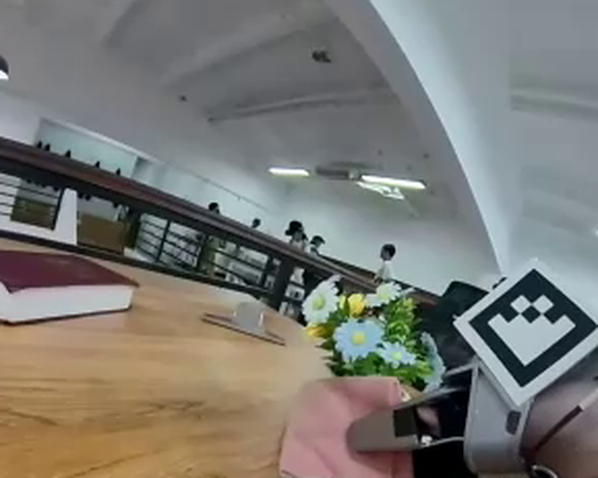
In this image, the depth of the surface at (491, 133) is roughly 2.79 m.
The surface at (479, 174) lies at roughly 2.73 m from the camera.
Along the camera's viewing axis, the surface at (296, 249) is 1.38 m out.
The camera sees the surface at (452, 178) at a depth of 2.61 m.
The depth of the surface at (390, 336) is 0.29 m.
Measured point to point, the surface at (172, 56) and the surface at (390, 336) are 5.51 m apart.
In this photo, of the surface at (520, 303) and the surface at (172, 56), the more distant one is the surface at (172, 56).
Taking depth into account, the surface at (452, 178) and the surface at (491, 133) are 0.76 m apart.
